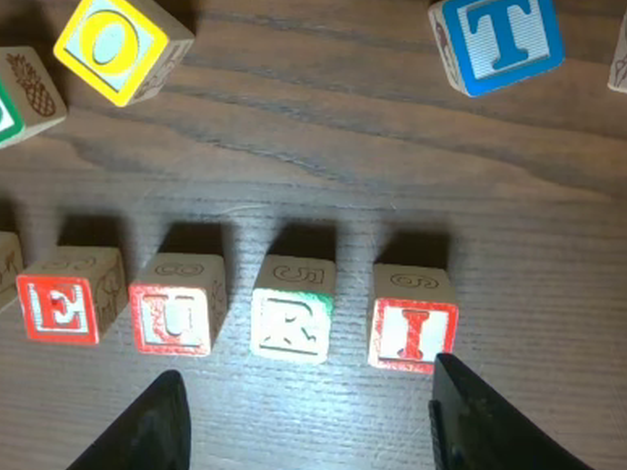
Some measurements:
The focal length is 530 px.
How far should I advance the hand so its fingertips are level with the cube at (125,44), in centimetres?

That'd be 10.3cm.

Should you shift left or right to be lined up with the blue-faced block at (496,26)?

Confirmed: right.

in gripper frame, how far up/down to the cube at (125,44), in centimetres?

Move the gripper 5.1cm up.

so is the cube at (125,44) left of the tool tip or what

Yes

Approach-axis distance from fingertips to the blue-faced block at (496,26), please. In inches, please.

Approximately 3.6in.

